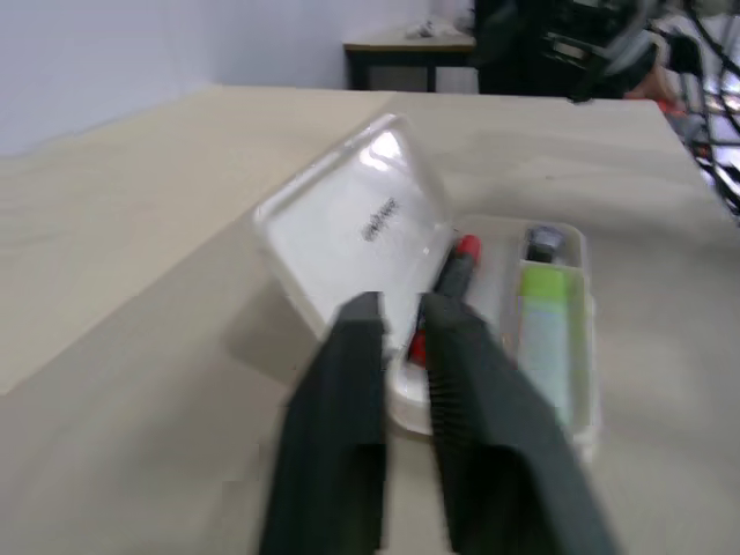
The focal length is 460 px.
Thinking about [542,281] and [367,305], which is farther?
[542,281]

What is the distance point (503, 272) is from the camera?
12.26 inches

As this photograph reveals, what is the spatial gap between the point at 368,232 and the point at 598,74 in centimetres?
19.6

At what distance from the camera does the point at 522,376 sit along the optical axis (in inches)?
2.77

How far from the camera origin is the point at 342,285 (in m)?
0.215

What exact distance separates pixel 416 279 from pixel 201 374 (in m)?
0.131

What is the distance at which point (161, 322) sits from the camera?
0.293m

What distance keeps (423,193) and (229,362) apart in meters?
0.166

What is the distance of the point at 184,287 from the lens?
12.89 inches

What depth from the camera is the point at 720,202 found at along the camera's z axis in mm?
396

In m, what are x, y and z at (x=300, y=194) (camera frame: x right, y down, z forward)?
(-0.032, -0.039, 0.207)

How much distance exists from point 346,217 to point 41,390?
0.191 meters

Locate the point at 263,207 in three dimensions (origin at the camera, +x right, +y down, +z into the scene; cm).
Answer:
(-4.4, -3.0, 18.6)

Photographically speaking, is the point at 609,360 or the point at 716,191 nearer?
the point at 609,360

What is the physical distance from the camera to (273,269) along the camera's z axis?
0.189 metres

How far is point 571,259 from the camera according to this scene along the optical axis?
0.311m

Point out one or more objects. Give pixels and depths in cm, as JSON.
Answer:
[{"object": "case", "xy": [578, 335], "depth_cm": 24.5}]

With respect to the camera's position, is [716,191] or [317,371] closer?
[317,371]
